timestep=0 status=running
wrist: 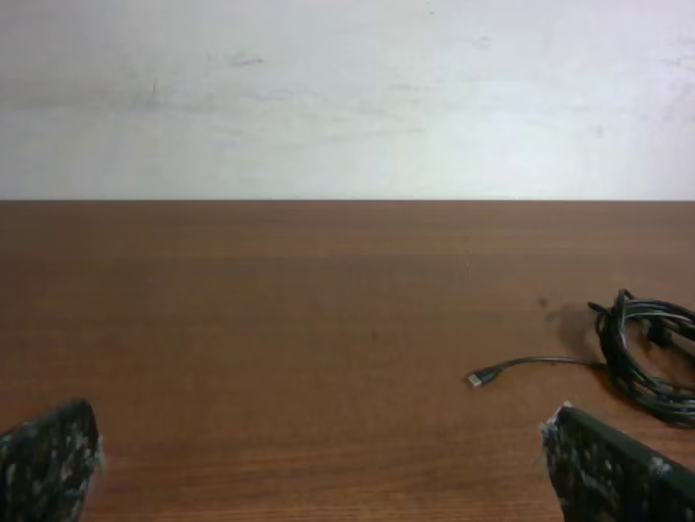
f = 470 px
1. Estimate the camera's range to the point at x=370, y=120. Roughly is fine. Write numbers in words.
fifty-eight centimetres
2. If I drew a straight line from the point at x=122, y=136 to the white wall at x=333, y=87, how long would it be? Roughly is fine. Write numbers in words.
twenty-six centimetres
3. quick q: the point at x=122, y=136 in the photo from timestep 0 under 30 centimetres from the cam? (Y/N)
N
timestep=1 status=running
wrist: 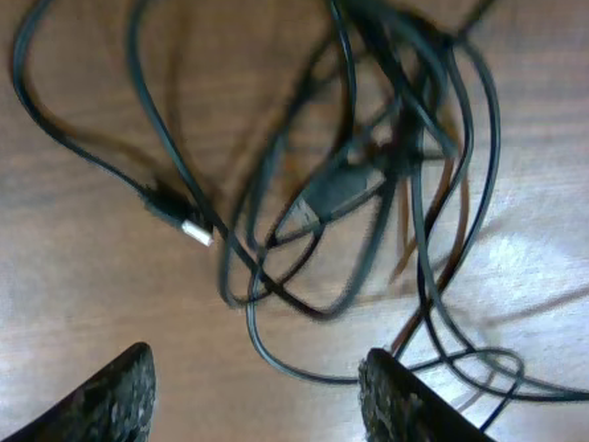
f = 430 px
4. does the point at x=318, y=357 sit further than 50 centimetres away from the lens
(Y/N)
N
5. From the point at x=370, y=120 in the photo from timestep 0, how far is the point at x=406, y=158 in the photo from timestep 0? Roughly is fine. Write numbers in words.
seven centimetres
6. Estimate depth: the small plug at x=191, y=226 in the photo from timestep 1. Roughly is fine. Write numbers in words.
seventeen centimetres
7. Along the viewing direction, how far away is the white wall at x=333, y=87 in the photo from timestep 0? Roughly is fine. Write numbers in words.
fifty-six centimetres
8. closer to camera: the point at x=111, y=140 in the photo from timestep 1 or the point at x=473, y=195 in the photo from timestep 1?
the point at x=111, y=140 in the photo from timestep 1
